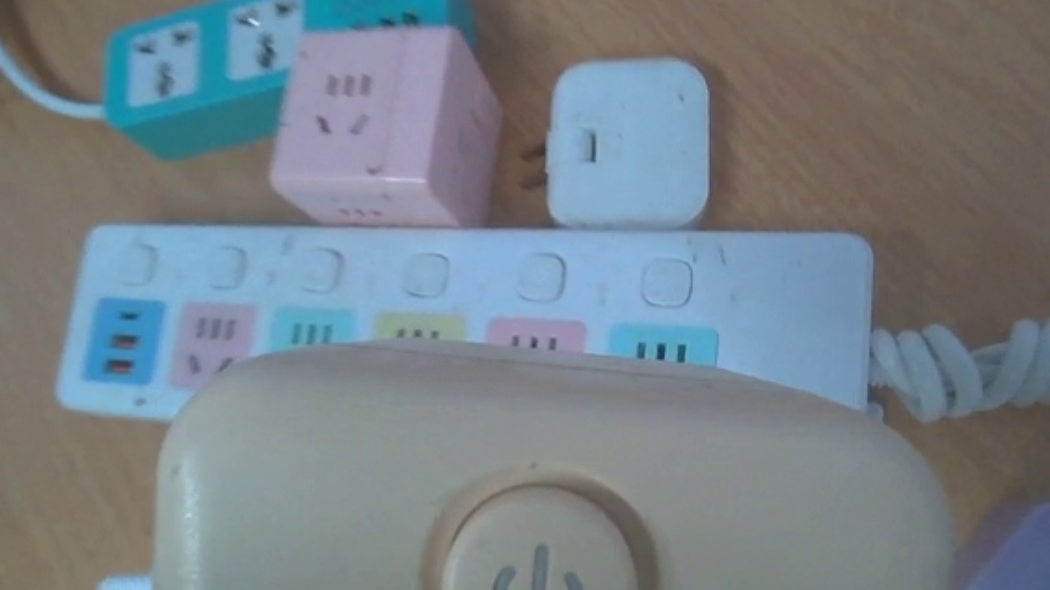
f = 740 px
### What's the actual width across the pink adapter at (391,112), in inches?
Around 3.2in, I'd say.

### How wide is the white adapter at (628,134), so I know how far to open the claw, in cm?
I'd say 5.7cm.

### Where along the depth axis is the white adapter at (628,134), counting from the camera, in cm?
Close to 25.8cm.

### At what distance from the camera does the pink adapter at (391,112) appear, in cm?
Estimated at 23.7cm.

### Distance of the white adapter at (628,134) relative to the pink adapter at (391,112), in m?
Roughly 0.083m.

